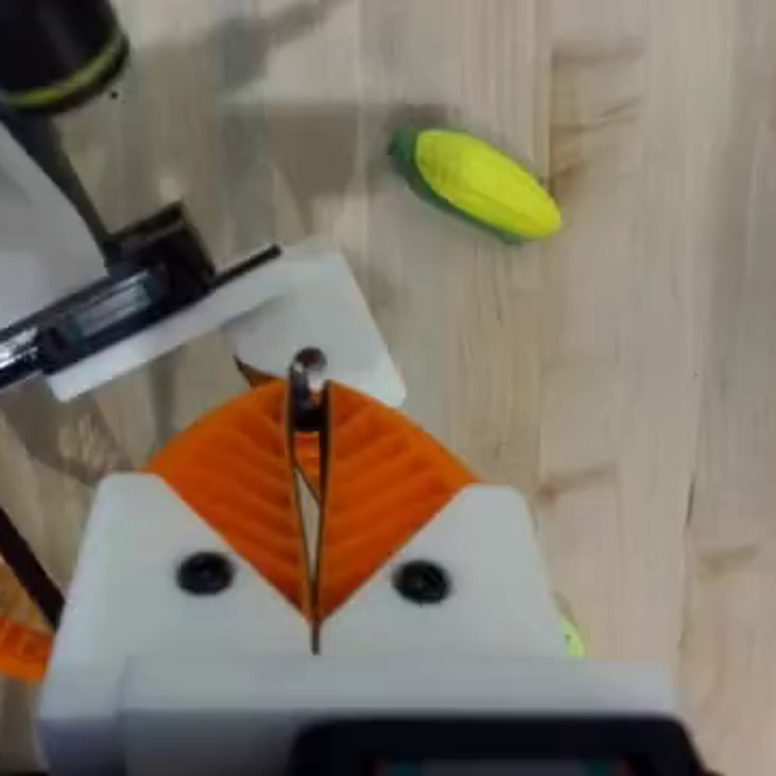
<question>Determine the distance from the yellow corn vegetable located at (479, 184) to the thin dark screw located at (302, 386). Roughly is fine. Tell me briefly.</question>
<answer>Straight line: 21 cm.</answer>
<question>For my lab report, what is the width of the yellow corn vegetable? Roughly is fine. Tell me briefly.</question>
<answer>Looks like 3 cm.</answer>
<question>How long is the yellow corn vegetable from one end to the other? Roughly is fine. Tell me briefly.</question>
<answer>I'd say 9 cm.</answer>
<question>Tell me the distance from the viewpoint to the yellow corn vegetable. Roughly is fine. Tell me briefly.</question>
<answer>It's about 36 cm away.</answer>
